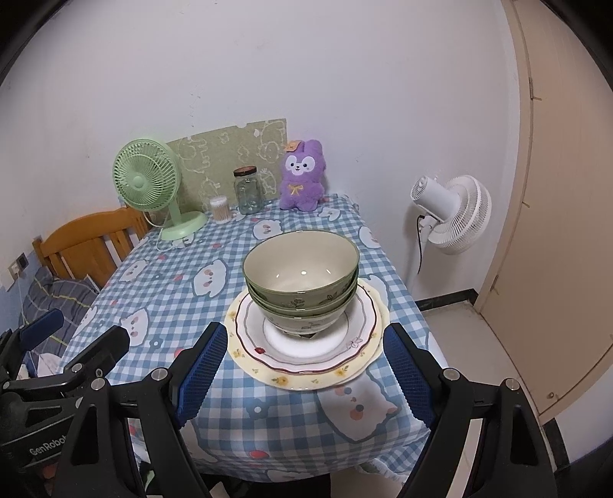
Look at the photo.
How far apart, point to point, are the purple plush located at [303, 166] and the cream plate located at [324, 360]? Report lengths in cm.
55.9
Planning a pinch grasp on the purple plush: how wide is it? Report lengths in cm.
12.1
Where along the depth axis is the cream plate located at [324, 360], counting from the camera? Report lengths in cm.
23.8
